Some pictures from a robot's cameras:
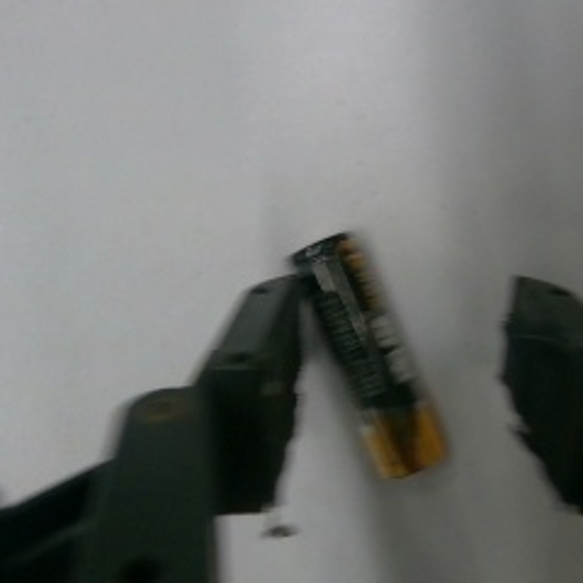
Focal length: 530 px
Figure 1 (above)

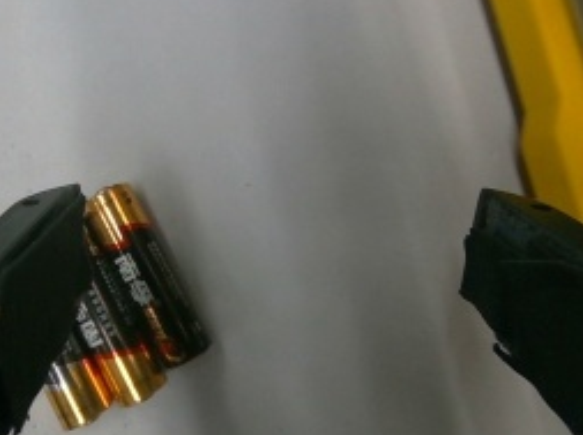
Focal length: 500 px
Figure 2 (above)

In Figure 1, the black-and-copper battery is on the right.
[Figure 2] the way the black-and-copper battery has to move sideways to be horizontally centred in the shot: right.
